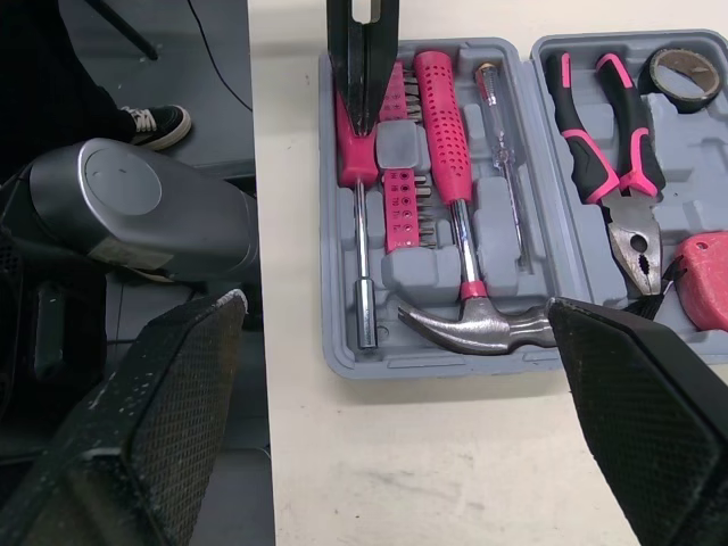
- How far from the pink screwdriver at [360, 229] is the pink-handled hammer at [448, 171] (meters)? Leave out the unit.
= 0.056
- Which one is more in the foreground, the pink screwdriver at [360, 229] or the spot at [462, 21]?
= pink screwdriver at [360, 229]
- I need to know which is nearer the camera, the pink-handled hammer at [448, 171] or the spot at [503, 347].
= spot at [503, 347]
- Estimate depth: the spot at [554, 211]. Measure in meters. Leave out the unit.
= 0.223
